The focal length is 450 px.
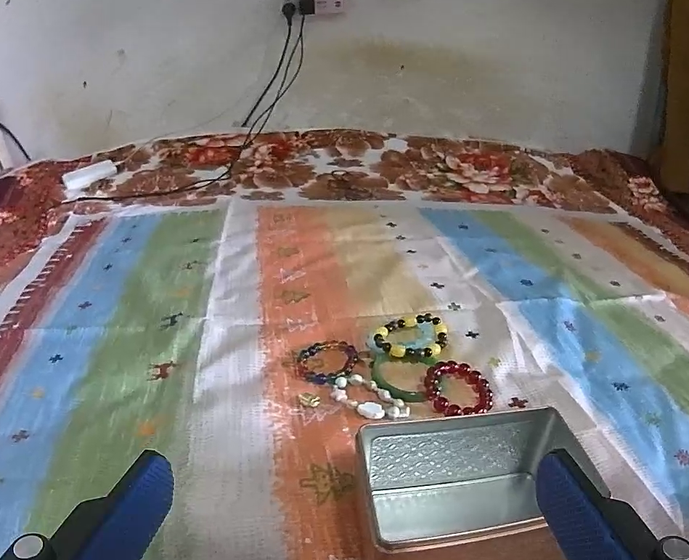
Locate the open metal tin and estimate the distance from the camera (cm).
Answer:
(463, 494), 28.9 cm

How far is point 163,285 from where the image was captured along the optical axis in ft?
1.86

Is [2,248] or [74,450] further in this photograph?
[2,248]

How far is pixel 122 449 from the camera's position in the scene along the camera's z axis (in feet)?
1.01

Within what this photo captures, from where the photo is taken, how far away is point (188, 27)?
100.3 centimetres

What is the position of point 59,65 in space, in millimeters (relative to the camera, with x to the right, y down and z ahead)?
(-803, -637, 972)

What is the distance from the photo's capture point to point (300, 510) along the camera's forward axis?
0.28 meters

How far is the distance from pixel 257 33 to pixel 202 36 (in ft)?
0.48

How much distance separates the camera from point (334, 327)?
1.632ft

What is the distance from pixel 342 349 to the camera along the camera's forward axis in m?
0.46

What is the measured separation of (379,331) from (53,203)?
0.85m

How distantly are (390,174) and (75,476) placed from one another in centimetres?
94.2

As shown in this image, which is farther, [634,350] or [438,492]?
[634,350]

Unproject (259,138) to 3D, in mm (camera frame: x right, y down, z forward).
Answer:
(-227, -384, 1147)

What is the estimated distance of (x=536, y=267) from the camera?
680 mm

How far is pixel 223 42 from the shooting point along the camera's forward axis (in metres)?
1.04

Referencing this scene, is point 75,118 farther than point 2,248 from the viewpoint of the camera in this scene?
Yes

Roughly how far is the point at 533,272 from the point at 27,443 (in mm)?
695
